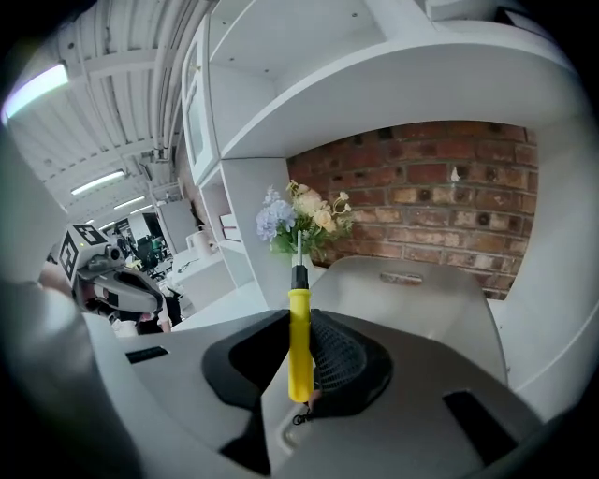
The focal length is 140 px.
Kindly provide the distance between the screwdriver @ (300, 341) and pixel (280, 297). ~41.4 centimetres
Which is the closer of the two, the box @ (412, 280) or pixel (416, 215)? The box @ (412, 280)
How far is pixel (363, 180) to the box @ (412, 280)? ~30.8 centimetres
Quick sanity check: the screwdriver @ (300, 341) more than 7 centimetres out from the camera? Yes
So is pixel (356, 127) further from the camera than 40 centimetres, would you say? No
